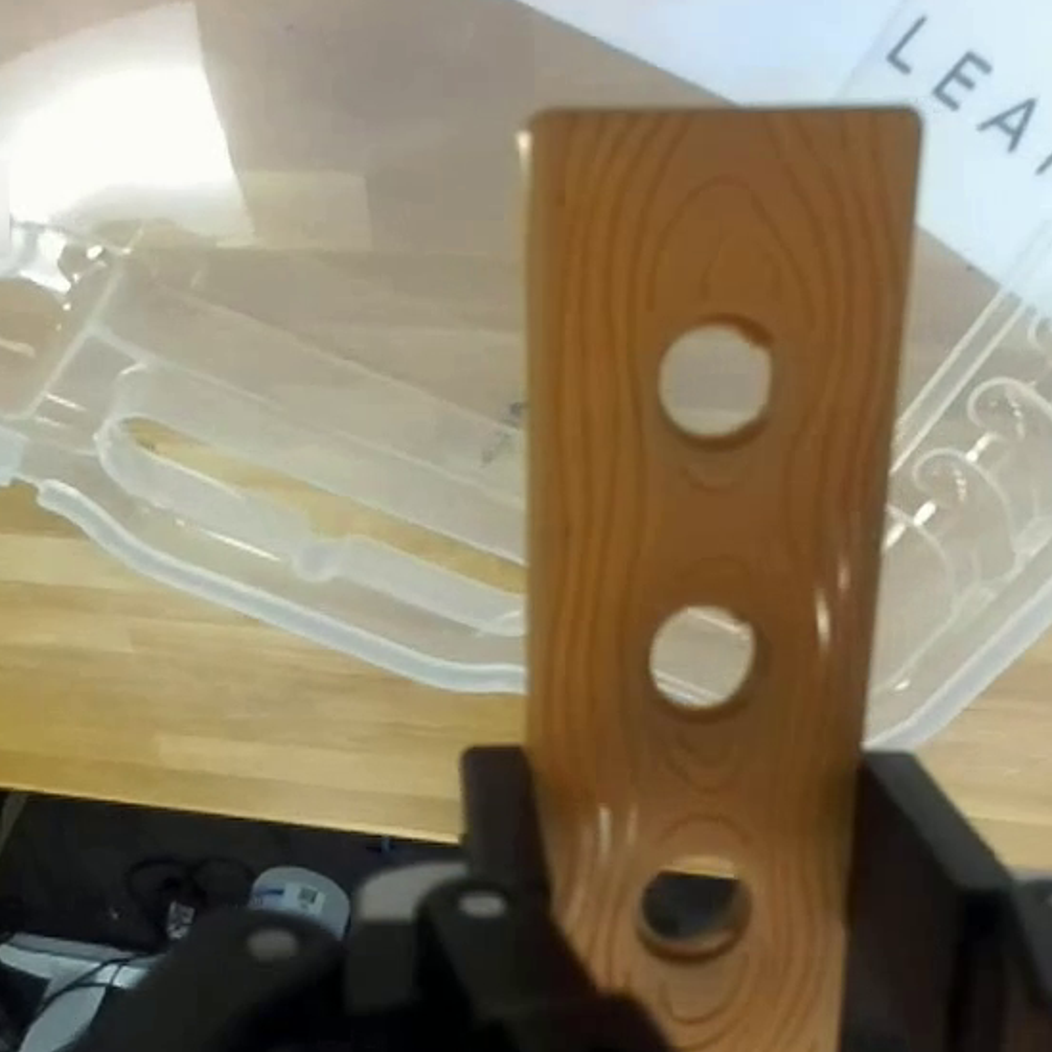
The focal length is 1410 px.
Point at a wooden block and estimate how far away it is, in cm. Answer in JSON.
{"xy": [719, 217], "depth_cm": 14.1}
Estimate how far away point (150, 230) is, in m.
0.317
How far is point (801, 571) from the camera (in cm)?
15.4
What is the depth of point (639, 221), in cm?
14.2
